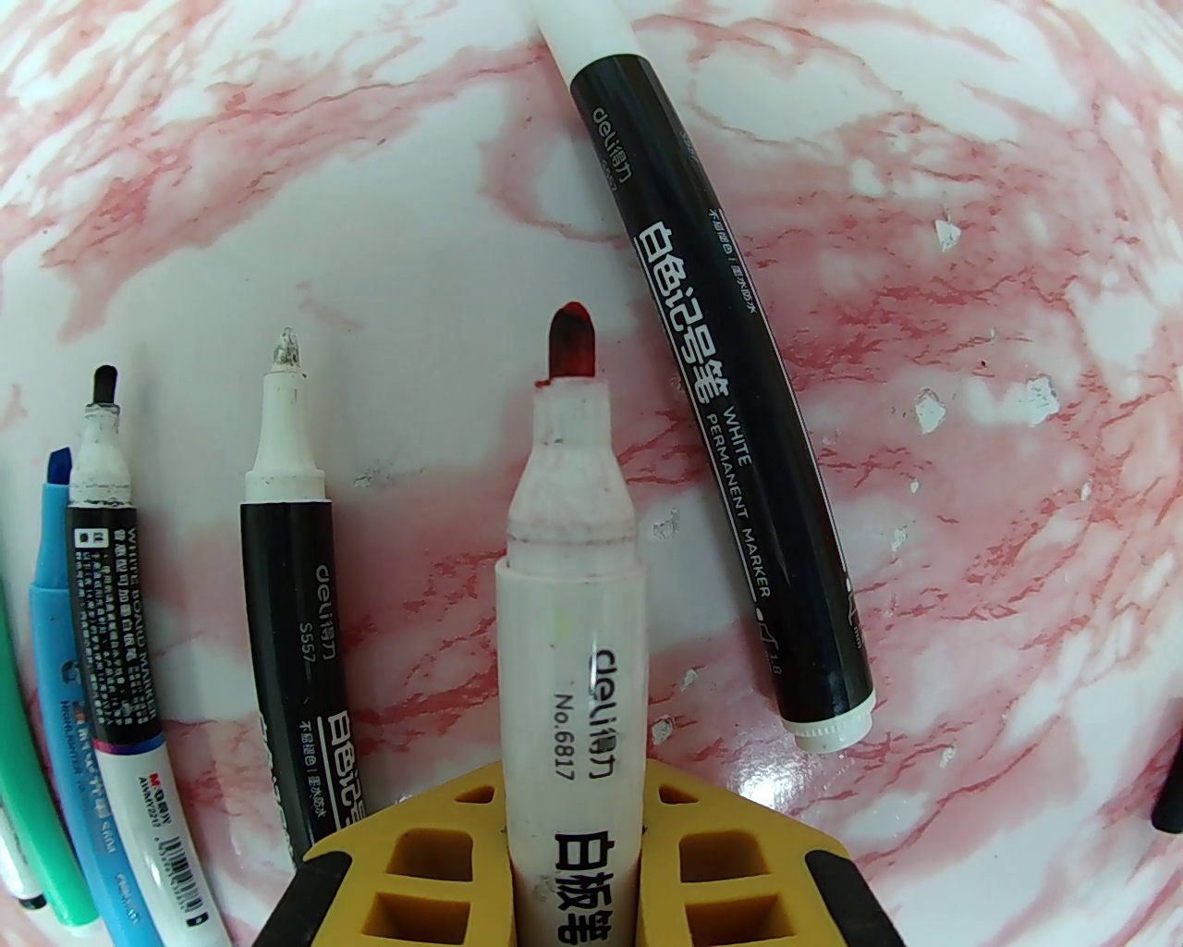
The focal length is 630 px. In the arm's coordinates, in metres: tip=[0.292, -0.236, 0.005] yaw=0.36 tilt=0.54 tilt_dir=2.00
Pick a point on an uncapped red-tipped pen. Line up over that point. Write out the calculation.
Uncapped red-tipped pen: pixel (572, 593)
Where the gripper would land: (541, 764)
Gap right in the image ≈ 0.005 m
Gap up in the image ≈ 0.032 m
Image right, in the arm's axes = (cos(yaw), sin(yaw)) = (cos(0.36), sin(0.36)) = (0.936, 0.352)
Image up, in the arm's axes = (-sin(yaw), cos(yaw)) = (-0.352, 0.936)
Move = gap right × image right + gap up × image up = 0.005 × (0.936, 0.352) + 0.032 × (-0.352, 0.936) = (-0.007, 0.032) m
Goal = tip + move = (0.292, -0.236) + (-0.007, 0.032) = (0.285, -0.204) m
Distance to move = √((-0.007)² + 0.032²) = 0.033 m
Lined up before the move (within 0.02 m)? 0.033 ≥ 0.02, so no
